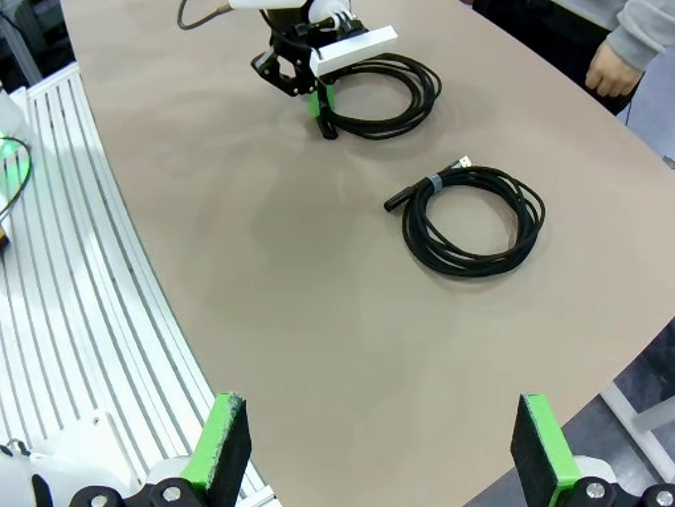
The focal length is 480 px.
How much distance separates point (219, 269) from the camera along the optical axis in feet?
1.506

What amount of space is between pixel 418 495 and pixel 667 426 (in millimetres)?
1262

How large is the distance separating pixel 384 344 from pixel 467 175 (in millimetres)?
205

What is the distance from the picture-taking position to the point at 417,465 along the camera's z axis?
14.01 inches

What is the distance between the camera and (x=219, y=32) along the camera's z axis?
26.99 inches

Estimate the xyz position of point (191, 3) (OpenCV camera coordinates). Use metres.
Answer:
(-0.264, -0.448, 0.751)

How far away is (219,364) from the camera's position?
409 millimetres

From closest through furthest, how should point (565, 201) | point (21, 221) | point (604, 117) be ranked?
point (565, 201)
point (604, 117)
point (21, 221)

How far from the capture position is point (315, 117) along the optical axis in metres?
0.561

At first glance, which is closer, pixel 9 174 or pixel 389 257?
pixel 389 257

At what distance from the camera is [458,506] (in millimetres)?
336

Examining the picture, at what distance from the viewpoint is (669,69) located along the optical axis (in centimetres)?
209.0

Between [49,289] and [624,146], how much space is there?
2.713ft

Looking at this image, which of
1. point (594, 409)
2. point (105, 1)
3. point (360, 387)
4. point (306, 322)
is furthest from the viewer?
point (594, 409)

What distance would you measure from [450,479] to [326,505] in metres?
0.102

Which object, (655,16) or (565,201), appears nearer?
(565,201)

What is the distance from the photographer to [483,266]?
0.434 m

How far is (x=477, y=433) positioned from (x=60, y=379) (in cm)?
52.5

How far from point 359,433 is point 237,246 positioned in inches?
8.56

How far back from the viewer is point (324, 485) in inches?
13.80

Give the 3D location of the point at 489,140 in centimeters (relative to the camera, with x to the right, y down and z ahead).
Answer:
(17.7, -13.5, 53.7)

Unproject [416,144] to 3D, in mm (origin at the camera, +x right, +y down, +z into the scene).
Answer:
(89, -125, 535)
